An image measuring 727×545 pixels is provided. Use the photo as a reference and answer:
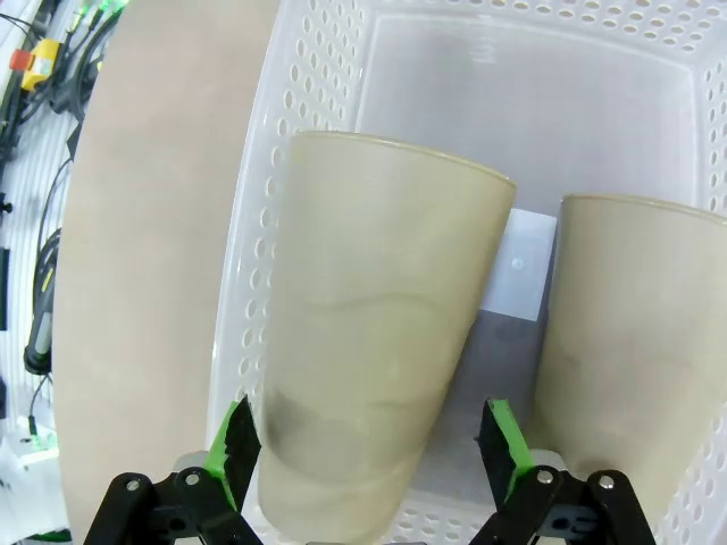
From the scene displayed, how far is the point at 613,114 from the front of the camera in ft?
0.569

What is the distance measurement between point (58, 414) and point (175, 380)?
0.173m

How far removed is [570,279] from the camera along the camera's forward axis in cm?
13.2

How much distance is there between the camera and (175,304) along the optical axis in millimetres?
246

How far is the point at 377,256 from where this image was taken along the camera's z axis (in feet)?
0.384

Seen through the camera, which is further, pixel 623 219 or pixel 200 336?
pixel 200 336

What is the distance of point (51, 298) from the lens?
430 mm

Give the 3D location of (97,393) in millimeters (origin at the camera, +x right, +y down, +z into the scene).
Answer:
(-213, 85, 272)

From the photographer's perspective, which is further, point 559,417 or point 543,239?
point 543,239

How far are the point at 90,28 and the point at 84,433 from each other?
1.813 feet

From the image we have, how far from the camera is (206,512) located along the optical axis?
77mm

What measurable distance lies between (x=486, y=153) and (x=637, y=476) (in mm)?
160

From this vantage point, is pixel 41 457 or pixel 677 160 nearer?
pixel 677 160

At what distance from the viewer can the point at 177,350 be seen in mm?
246

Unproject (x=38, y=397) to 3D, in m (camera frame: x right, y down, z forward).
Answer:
(-0.519, 0.177, 0.491)

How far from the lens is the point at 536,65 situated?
184 millimetres

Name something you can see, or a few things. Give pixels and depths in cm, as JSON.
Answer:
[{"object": "white label", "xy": [517, 278], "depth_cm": 18.9}]

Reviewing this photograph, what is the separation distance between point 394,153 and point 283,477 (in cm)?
12.2
